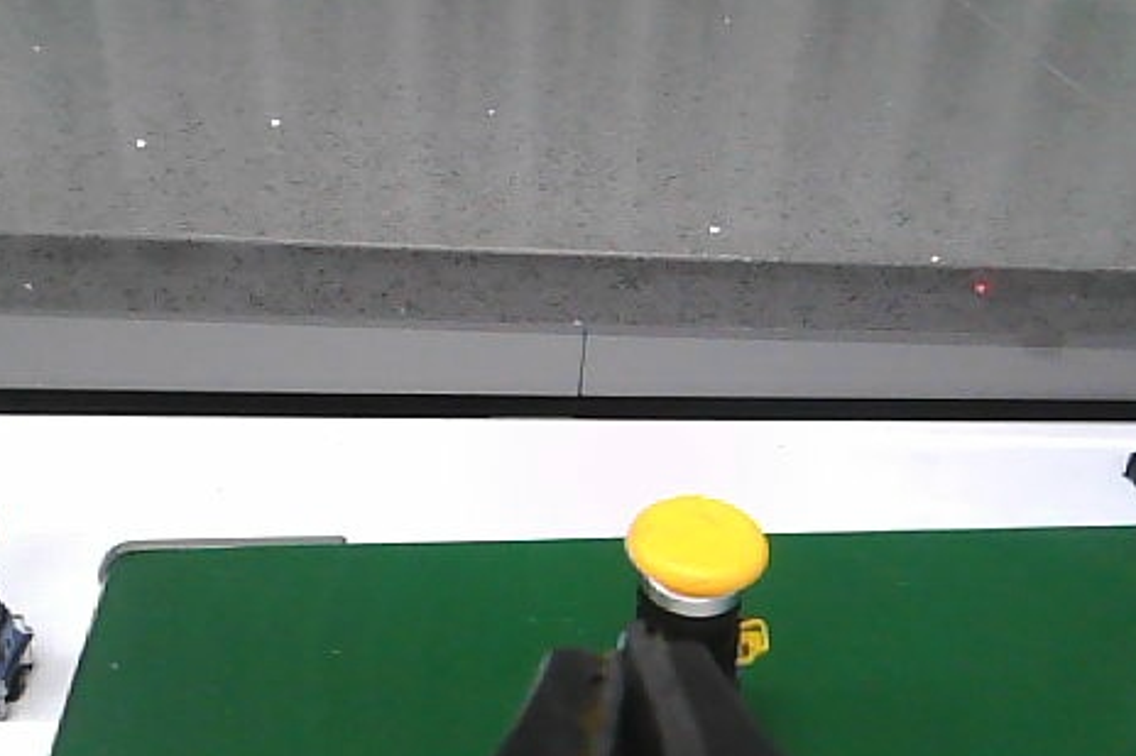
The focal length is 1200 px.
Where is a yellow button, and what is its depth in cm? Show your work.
Location: (696, 546)
Opposite edges: (627, 546), (767, 546)
Apparent span = 767 − 627 = 140 px
Physical span ≈ 3.7 cm
Depth = focal length × physical span ÷ apparent span = 1200 × 3.7 ÷ 140 = 31.7 cm
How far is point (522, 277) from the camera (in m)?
0.57
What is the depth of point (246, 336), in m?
0.58
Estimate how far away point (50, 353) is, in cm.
58.1
